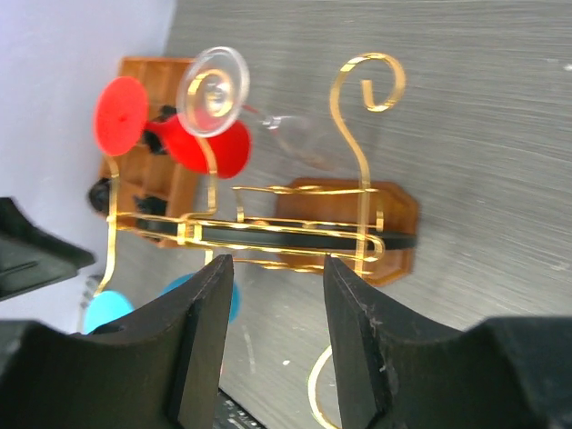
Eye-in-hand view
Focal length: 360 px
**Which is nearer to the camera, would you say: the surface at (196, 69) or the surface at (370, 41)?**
The surface at (196, 69)

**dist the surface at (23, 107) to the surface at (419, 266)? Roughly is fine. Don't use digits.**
Seventy-three centimetres

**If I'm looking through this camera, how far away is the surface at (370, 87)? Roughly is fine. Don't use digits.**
Forty-nine centimetres

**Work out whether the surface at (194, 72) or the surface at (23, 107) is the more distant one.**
The surface at (23, 107)

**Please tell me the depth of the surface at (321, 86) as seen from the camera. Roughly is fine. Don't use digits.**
Fifty-four centimetres

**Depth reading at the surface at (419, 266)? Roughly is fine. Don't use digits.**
Forty-five centimetres

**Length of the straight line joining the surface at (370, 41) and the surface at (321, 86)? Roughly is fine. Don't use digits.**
Nine centimetres

